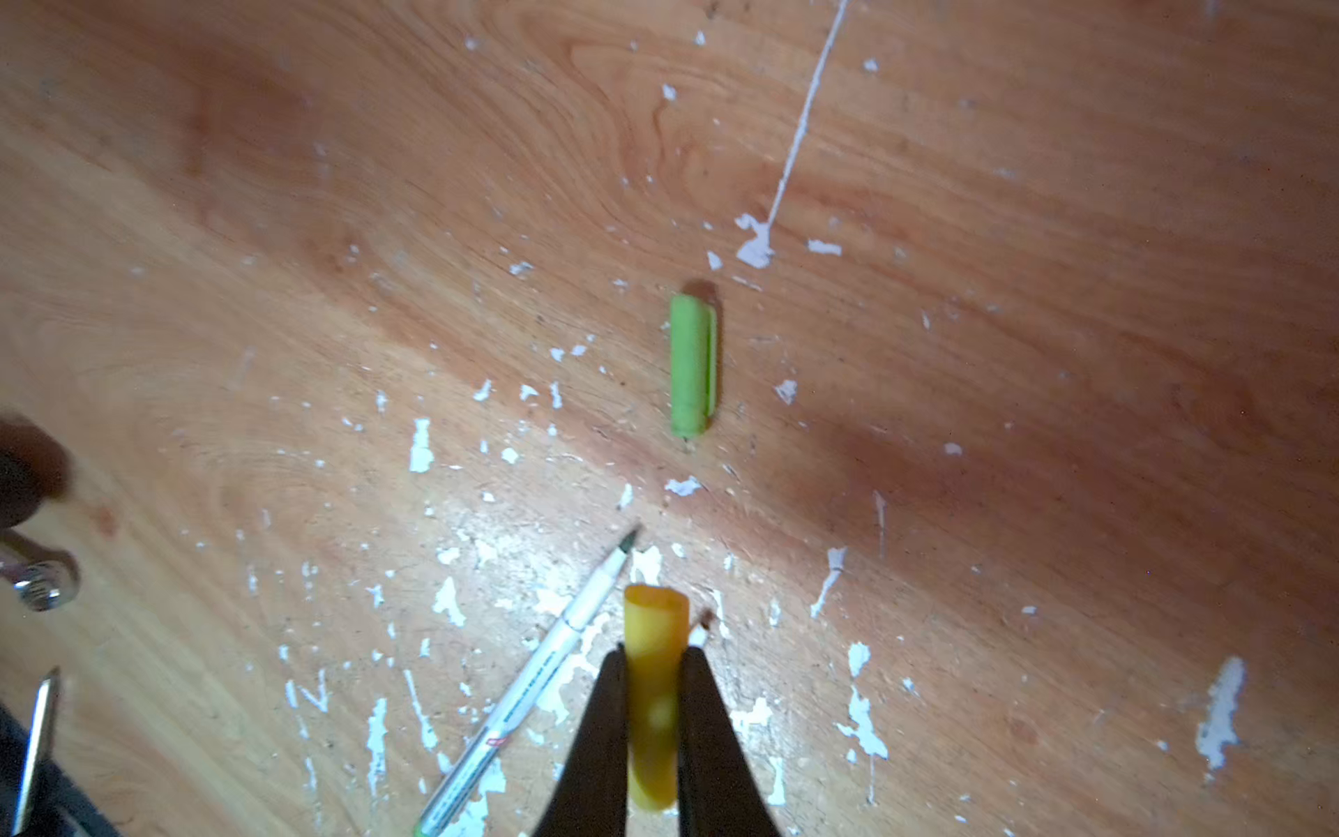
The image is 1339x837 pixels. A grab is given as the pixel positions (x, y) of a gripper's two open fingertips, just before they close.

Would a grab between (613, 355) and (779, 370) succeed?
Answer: Yes

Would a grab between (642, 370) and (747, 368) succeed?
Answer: Yes

